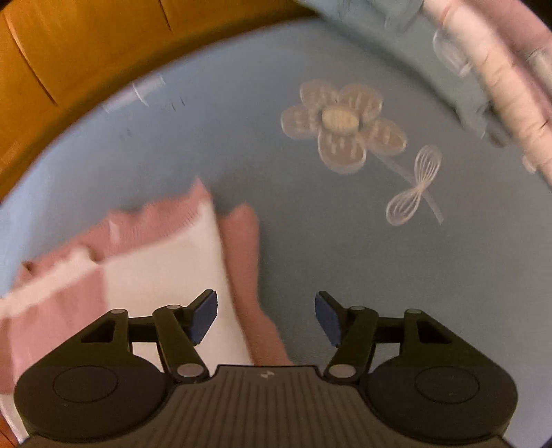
Q1. Which is farther from the spot the photo was taken from, the bow near 426,166 or the white flower near 342,124?
A1. the white flower

Q2. What distance separates the garment near 155,269 from the camera?
A2. around 0.260 m

Q3. Which has the larger distance to the camera, the surface at 334,148 or the surface at 443,281?
A3. the surface at 334,148

Q4. Range to the surface at 58,301?
A4. around 0.268 m

Q5. What's the depth of the surface at 260,214 in this frame?
A5. around 0.276 m

